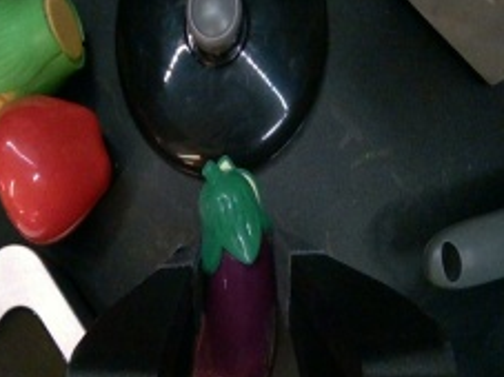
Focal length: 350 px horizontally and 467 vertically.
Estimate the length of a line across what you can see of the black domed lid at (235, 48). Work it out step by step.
Physical size ≈ 11.0 cm
Edge pixels: (118, 48), (325, 48)
Size in the image = 325 − 118 = 207 px
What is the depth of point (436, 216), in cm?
17.5
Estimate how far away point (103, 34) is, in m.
0.20
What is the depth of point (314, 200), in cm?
18.1
